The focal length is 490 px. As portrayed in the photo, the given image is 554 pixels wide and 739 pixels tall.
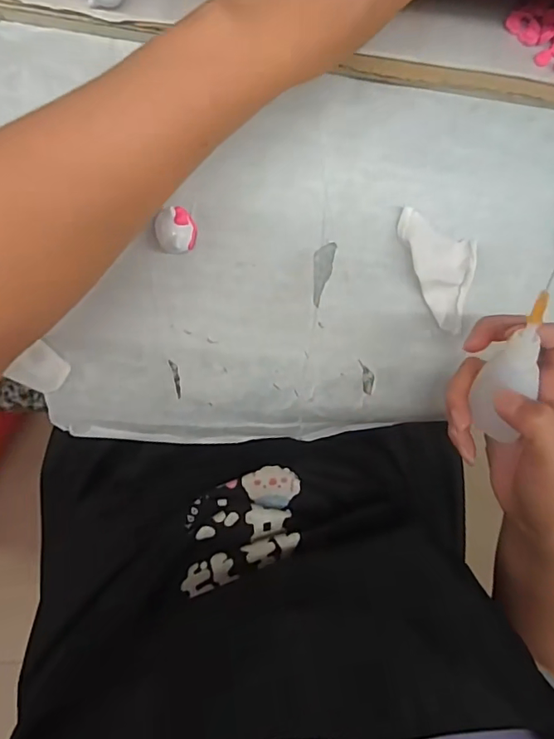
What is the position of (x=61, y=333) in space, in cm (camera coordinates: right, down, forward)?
(-12.2, -2.3, 29.4)

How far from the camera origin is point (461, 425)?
0.887 ft

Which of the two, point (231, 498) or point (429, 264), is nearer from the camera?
point (429, 264)

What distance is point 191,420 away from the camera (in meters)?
0.308

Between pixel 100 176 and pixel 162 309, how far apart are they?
11.1 centimetres

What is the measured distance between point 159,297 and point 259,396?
0.279 ft

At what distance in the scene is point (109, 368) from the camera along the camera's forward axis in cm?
30.0

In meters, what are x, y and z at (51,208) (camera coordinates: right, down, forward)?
(-0.082, -0.061, 0.184)

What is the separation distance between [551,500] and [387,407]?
0.110 meters

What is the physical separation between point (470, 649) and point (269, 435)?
0.157m

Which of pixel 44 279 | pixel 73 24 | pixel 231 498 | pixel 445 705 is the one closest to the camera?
pixel 44 279

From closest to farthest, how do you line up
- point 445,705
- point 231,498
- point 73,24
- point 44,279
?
point 44,279 < point 445,705 < point 73,24 < point 231,498

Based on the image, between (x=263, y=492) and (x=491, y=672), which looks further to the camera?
(x=263, y=492)

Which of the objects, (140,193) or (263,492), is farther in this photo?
(263,492)

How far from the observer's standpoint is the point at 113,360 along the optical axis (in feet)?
0.981

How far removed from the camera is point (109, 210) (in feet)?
0.656

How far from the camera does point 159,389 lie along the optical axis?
30.2 centimetres

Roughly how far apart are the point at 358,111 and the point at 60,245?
204 mm

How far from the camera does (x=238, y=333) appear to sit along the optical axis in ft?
0.991

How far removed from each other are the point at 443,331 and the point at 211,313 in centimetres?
14.8

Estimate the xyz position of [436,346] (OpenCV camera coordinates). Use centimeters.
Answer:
(10.5, -1.7, 31.2)

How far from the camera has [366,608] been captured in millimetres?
237

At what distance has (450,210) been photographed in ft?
0.993
